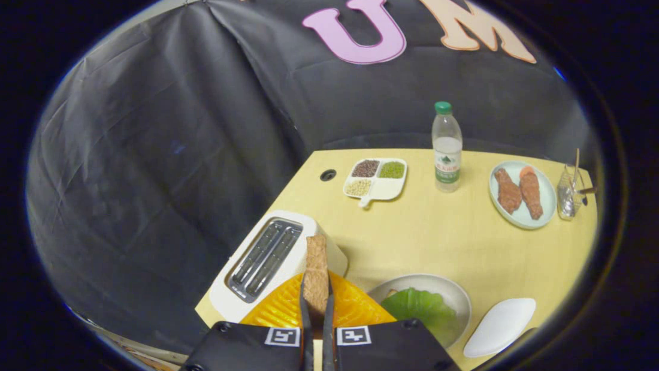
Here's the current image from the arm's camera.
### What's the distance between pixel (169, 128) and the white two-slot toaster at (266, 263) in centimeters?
Roughly 64.6 centimeters.

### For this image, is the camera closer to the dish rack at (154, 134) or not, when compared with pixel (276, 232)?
This image doesn't seem to have a dish rack in it.

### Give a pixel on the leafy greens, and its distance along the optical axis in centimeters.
(419, 308), 21.5 centimeters

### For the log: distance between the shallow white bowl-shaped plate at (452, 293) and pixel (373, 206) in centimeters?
About 28.4 centimeters, straight-line.

